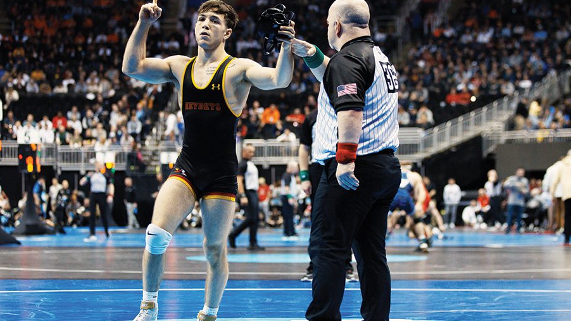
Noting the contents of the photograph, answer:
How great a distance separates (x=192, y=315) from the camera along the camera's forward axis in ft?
23.2

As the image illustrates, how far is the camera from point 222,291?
242 inches

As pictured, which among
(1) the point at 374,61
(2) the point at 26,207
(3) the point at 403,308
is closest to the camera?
(1) the point at 374,61

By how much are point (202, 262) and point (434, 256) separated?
13.4 ft

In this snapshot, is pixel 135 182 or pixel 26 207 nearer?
pixel 26 207

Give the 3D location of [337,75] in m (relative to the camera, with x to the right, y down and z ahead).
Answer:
(0.31, -0.51, 5.20)

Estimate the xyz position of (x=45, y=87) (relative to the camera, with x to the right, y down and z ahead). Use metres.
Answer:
(-8.75, -2.65, 31.40)

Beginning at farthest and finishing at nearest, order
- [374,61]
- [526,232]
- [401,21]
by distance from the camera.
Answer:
1. [401,21]
2. [526,232]
3. [374,61]

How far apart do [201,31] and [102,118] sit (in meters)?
23.7

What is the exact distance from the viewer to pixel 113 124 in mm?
28613

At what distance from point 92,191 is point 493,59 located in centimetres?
1845

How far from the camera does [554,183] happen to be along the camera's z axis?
1924 cm

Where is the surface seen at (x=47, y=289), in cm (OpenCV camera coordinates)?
(-250, 135, 904)

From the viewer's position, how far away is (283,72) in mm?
5615

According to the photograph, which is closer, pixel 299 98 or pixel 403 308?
pixel 403 308

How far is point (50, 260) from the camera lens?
13.1m

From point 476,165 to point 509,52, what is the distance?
5319 millimetres

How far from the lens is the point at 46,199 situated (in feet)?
84.6

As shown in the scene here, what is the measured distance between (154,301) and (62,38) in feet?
103

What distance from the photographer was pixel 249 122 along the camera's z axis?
29301 mm

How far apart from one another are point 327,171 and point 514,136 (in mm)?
24270

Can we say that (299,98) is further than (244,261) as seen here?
Yes

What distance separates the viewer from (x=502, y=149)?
93.3ft
